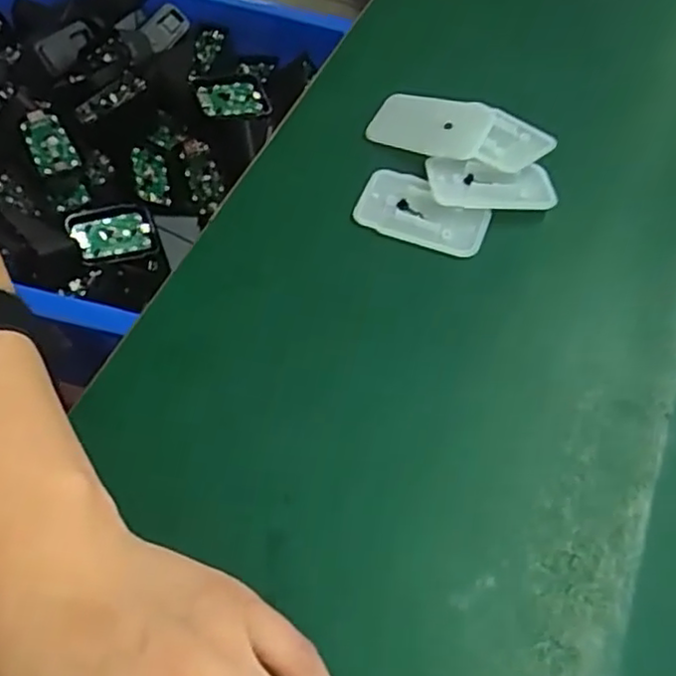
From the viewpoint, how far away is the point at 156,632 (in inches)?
7.97

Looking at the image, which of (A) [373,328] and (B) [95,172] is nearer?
(A) [373,328]

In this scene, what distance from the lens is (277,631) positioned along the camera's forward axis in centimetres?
22.4

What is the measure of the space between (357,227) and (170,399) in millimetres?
134

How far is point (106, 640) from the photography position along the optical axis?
7.82 inches

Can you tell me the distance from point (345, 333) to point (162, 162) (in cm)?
32.5

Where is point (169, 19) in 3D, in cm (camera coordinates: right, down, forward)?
(-15.4, -29.2, 61.5)

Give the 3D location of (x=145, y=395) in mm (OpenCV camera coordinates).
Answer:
(-101, 30, 351)

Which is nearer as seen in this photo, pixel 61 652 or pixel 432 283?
pixel 61 652

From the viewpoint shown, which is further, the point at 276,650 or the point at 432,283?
the point at 432,283

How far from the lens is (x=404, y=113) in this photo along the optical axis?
15.02 inches

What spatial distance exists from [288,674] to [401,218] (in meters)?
0.224

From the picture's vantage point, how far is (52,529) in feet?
0.698

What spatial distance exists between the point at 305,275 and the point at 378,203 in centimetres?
5.5

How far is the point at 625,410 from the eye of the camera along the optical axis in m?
0.309

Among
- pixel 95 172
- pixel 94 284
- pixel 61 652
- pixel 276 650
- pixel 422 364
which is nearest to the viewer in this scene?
pixel 61 652

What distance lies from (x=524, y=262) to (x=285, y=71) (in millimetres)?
393

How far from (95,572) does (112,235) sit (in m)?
0.378

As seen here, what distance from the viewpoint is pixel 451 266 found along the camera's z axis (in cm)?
34.7

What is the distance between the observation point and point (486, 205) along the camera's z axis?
0.353 m

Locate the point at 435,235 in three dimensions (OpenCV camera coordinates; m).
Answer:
(0.051, -0.053, 0.349)

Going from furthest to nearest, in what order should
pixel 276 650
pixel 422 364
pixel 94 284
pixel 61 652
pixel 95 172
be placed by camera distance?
1. pixel 95 172
2. pixel 94 284
3. pixel 422 364
4. pixel 276 650
5. pixel 61 652

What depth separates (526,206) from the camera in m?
0.354
